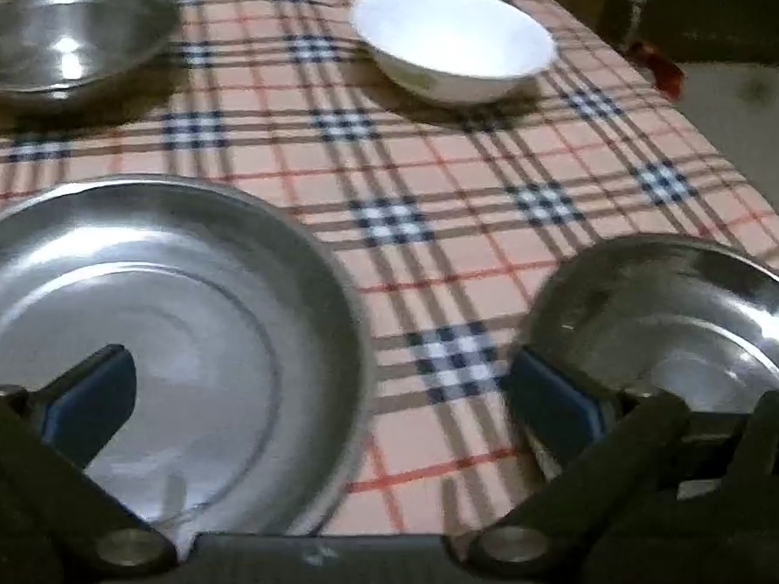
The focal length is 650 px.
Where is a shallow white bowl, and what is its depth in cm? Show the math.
Position in the image: (456, 47)
Edge pixels: (356, 31), (551, 63)
Size in the image = √((551 - 356)² + (63 - 31)²) = 198 px
Actual size ≈ 13.9 cm
Depth = focal length × actual size / size in the image = 650 × 13.9 / 198 = 45.6 cm
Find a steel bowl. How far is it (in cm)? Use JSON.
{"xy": [53, 47], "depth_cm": 45.3}
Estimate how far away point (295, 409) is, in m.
0.26
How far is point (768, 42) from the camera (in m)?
1.68
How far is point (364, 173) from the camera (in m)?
0.39
